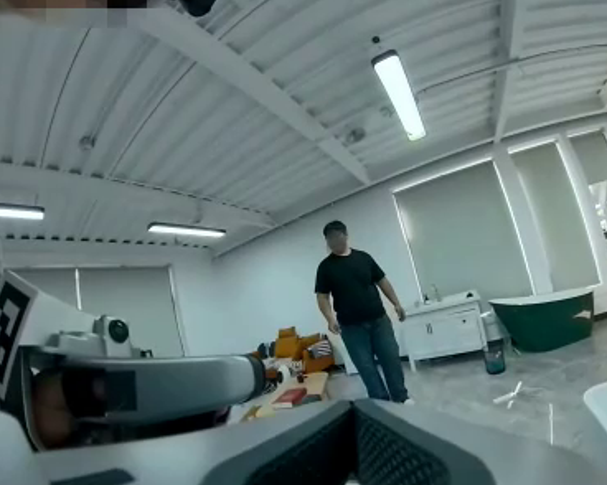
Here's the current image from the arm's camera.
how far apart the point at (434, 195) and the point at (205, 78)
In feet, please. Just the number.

10.4

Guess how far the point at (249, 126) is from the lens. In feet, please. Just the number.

7.9

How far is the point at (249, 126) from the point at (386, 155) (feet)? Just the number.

6.4

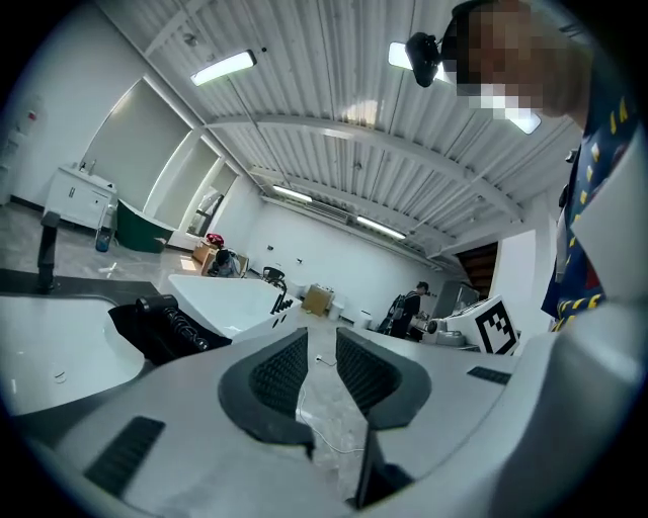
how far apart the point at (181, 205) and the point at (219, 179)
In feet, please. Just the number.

4.2

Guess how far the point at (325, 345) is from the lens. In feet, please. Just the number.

7.8

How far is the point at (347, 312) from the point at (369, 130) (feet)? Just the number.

14.6

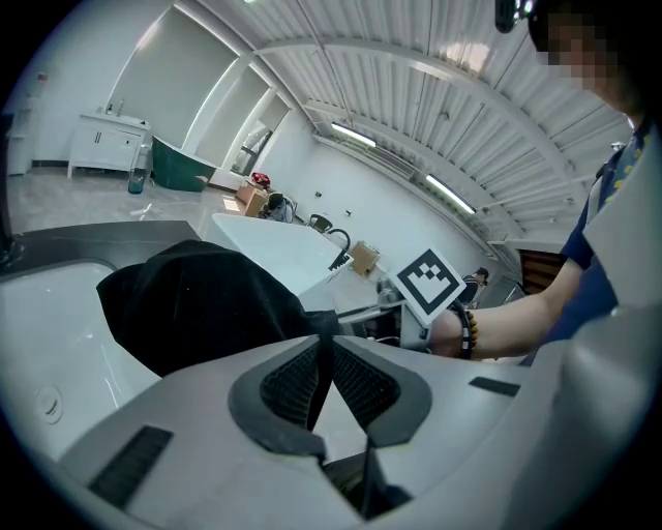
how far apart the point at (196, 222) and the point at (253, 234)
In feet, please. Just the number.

4.5

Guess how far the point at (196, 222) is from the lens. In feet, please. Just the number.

5.2

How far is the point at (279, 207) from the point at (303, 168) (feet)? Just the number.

12.6

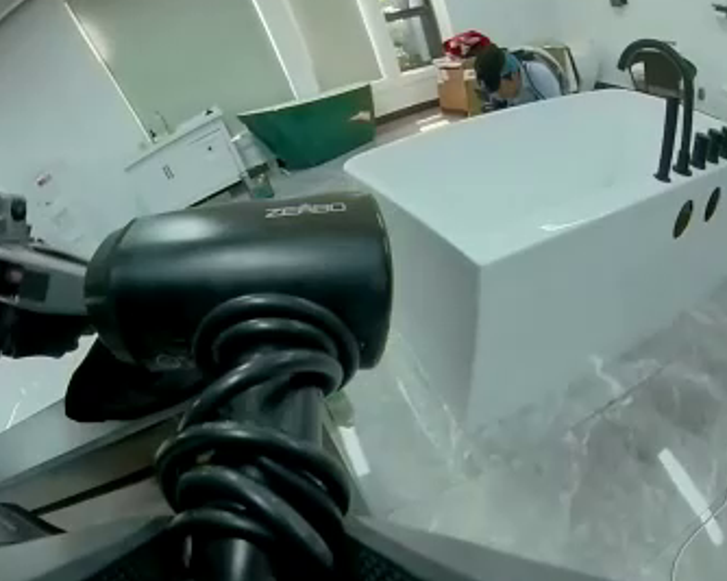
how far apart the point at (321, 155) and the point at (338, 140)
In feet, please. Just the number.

0.7

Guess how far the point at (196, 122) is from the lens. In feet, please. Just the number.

8.5

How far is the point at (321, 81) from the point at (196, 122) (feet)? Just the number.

4.9

